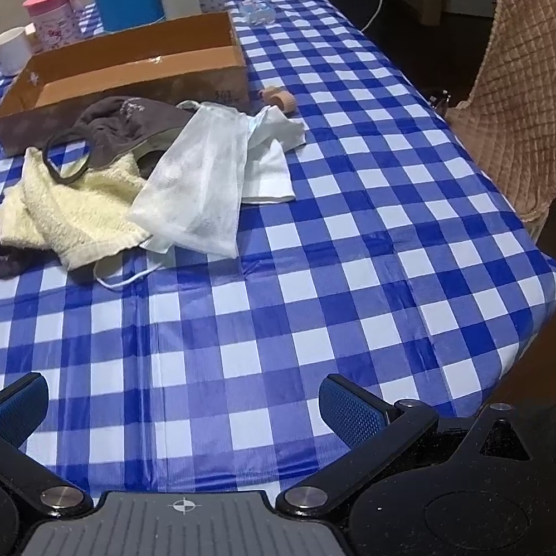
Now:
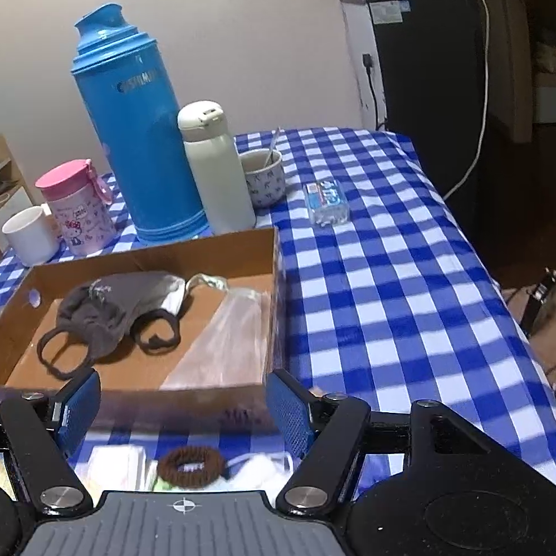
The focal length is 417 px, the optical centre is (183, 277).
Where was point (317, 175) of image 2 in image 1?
[247, 1]
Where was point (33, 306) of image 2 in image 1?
[34, 82]
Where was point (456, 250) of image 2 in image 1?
[356, 39]
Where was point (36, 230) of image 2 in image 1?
[18, 43]
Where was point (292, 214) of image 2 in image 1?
[231, 20]
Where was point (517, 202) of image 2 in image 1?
[422, 70]
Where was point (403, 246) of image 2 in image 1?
[317, 35]
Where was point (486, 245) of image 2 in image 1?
hidden
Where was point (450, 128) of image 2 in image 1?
out of view
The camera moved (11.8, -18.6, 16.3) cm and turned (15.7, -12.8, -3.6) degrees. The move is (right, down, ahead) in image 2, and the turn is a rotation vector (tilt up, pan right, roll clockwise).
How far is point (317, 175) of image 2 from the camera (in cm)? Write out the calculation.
Same point in image 1: (247, 1)
Lens distortion: too large to triangulate
Estimated depth ≈ 65.3 cm
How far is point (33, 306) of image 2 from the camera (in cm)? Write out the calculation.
Same point in image 1: (34, 82)
Lens distortion: too large to triangulate
Estimated depth ≈ 54.4 cm
